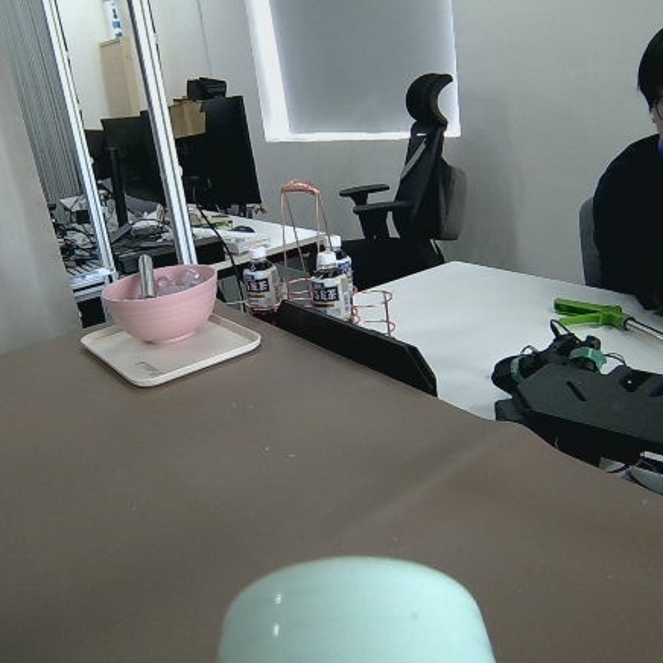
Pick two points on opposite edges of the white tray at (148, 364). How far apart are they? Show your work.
Real size: about 26.2 cm
Edges: (103, 359), (258, 342)
Size in the image = sqrt((258 - 103)^2 + (359 - 342)^2) = 156 px
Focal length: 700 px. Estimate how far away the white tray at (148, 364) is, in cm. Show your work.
Distance from the camera = focal length * real size / size in the image = 700 * 26.2 / 156 = 117.6 cm
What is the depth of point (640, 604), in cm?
50.5
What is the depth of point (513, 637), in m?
0.49
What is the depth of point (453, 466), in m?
0.71
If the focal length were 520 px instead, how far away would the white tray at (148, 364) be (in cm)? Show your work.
Distance from the camera = focal length * real size / size in the image = 520 * 26.2 / 156 = 87.3 cm
